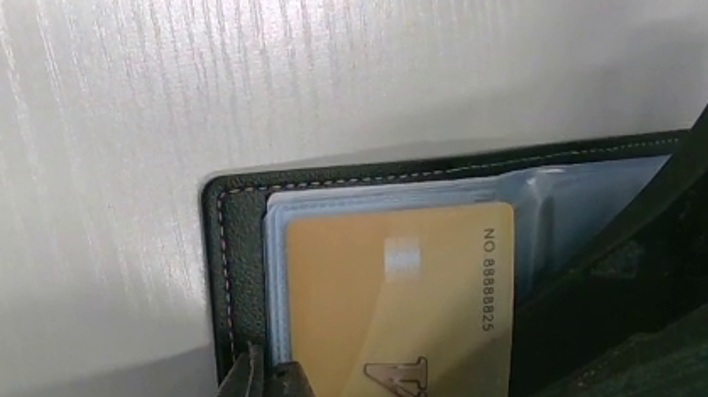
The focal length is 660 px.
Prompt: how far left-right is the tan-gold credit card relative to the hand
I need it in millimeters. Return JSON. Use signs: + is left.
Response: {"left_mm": -27}

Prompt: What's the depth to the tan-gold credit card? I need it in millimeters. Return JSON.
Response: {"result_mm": 148}

